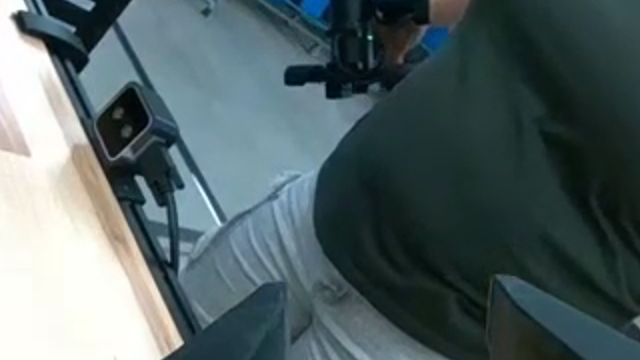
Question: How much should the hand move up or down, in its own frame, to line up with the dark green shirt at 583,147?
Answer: Down by 8.0 centimeters.

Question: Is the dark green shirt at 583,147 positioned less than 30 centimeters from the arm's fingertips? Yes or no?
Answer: No.

